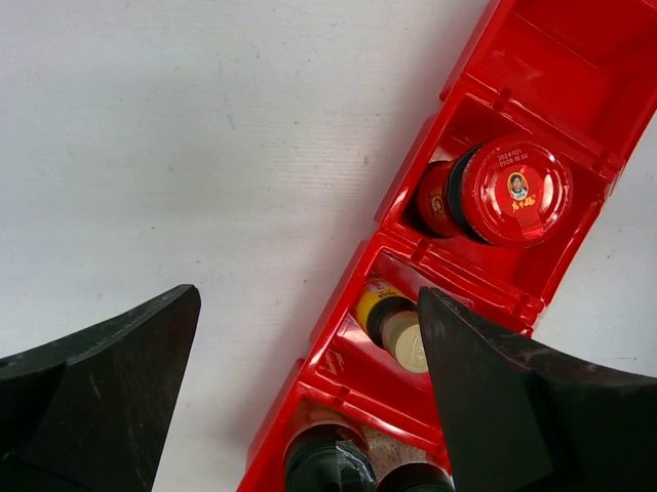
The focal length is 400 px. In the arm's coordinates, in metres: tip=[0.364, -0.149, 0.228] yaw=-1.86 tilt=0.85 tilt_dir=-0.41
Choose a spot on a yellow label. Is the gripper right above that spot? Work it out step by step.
Yellow label: at (377, 289)
Where the gripper would land: (285, 258)
Offset right in the picture ≈ 0.061 m
Offset up in the picture ≈ -0.016 m
Picture right, in the arm's axes = (cos(yaw), sin(yaw)) = (cos(-1.86), sin(-1.86)) = (-0.285, -0.958)
Picture up, in the arm's axes = (-sin(yaw), cos(yaw)) = (0.958, -0.285)
Move = offset right × picture right + offset up × picture up = 0.061 × (-0.285, -0.958) + (-0.016) × (0.958, -0.285) = (-0.033, -0.054) m
Target = tip + move = (0.364, -0.149) + (-0.033, -0.054) = (0.331, -0.203) m
Distance to move = √((-0.033)² + (-0.054)²) = 0.063 m
Lined up (within 0.02 m)? 0.063 ≥ 0.02, so no
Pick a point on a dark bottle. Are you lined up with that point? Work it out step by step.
Dark bottle: at (418, 474)
Where the gripper would land: (285, 258)
Offset right in the picture ≈ 0.090 m
Offset up in the picture ≈ -0.147 m
Picture right, in the arm's axes = (cos(yaw), sin(yaw)) = (cos(-1.86), sin(-1.86)) = (-0.285, -0.958)
Picture up, in the arm's axes = (-sin(yaw), cos(yaw)) = (0.958, -0.285)
Move = offset right × picture right + offset up × picture up = 0.090 × (-0.285, -0.958) + (-0.147) × (0.958, -0.285) = (-0.166, -0.044) m
Target = tip + move = (0.364, -0.149) + (-0.166, -0.044) = (0.198, -0.193) m
Distance to move = √((-0.166)² + (-0.044)²) = 0.172 m
Lined up (within 0.02 m)? 0.172 ≥ 0.02, so no
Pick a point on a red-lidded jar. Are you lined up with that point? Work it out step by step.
Red-lidded jar: at (505, 194)
Where the gripper would land: (285, 258)
Offset right in the picture ≈ 0.119 m
Offset up in the picture ≈ 0.045 m
Picture right, in the arm's axes = (cos(yaw), sin(yaw)) = (cos(-1.86), sin(-1.86)) = (-0.285, -0.958)
Picture up, in the arm's axes = (-sin(yaw), cos(yaw)) = (0.958, -0.285)
Move = offset right × picture right + offset up × picture up = 0.119 × (-0.285, -0.958) + 0.045 × (0.958, -0.285) = (0.009, -0.127) m
Target = tip + move = (0.364, -0.149) + (0.009, -0.127) = (0.373, -0.276) m
Distance to move = √(0.009² + (-0.127)²) = 0.127 m
Lined up (within 0.02 m)? 0.127 ≥ 0.02, so no
